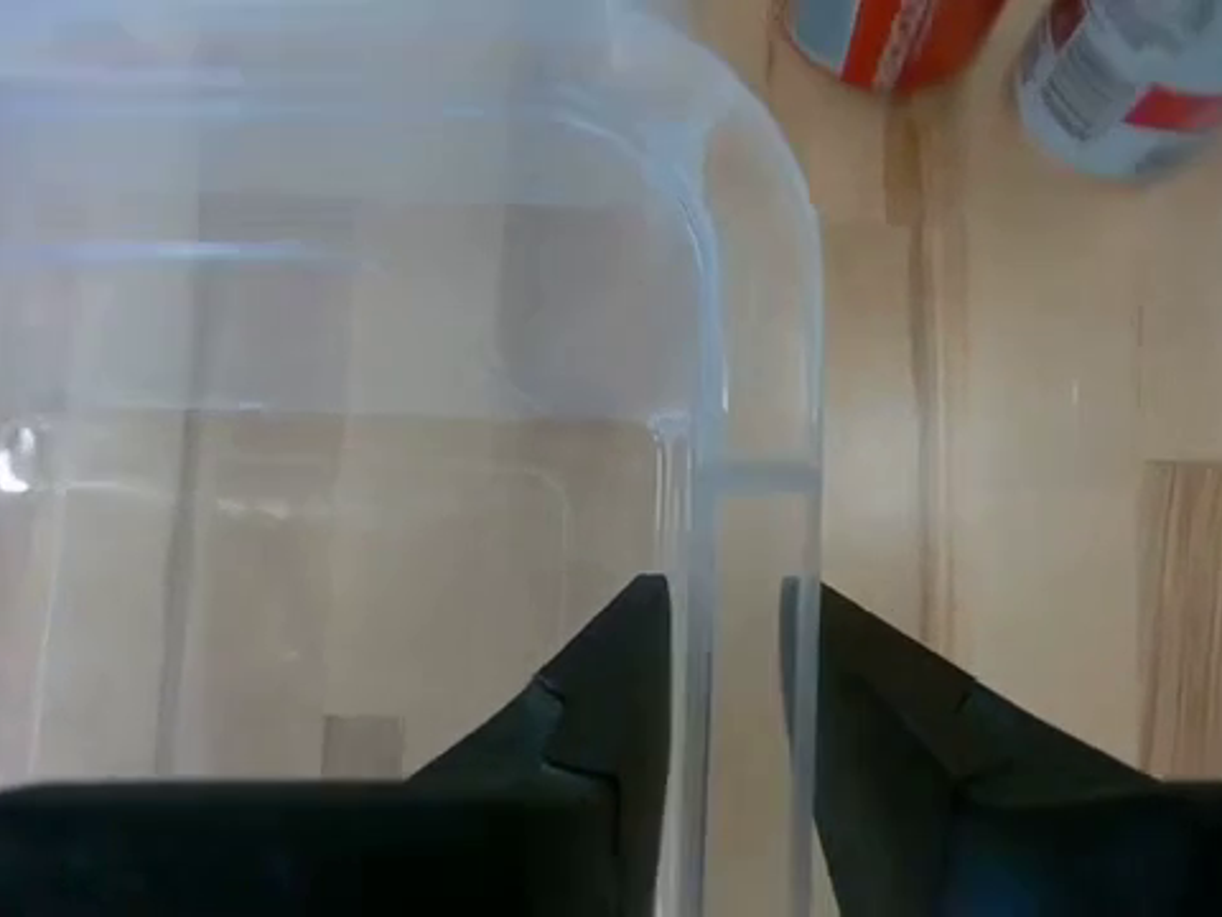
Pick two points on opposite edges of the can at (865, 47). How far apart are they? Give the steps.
Real size ≈ 4.8 cm
Edges: (795, 47), (978, 47)
Apparent size = 978 − 795 = 183 px
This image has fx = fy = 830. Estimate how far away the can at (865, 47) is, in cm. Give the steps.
Depth = focal length × real size ÷ apparent size = 830 × 4.8 ÷ 183 = 21.8 cm
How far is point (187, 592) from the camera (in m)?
0.24
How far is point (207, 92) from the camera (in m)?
0.25
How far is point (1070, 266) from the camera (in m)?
0.23
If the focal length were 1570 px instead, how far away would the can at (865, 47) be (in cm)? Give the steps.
Depth = focal length × real size ÷ apparent size = 1570 × 4.8 ÷ 183 = 41.2 cm
